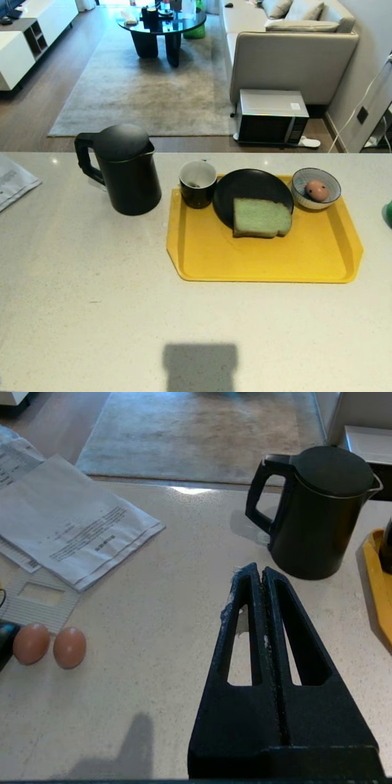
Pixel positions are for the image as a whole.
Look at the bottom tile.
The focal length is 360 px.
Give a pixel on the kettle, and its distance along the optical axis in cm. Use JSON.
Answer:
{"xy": [317, 512], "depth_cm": 51.1}

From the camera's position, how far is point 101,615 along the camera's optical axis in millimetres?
586

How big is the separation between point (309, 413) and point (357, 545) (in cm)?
232.2

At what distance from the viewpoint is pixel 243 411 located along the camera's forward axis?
8.450ft

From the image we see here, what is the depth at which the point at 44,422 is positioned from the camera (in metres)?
2.505

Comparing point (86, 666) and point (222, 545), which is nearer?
point (86, 666)

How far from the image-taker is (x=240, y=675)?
1.643 ft

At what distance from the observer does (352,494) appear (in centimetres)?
48.4

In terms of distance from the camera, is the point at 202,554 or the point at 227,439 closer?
the point at 202,554

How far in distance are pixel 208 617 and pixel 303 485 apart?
252mm

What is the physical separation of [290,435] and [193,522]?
202.7 centimetres

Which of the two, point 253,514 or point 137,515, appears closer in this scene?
point 253,514

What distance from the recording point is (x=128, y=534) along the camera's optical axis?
0.690 metres

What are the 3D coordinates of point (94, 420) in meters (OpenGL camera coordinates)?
(-0.701, 1.166, -2.515)

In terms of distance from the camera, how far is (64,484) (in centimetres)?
75.8

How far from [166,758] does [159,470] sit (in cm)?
197.0

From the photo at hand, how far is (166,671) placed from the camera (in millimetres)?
524

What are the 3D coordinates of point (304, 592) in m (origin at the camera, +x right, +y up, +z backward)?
(0.193, -0.007, -0.601)
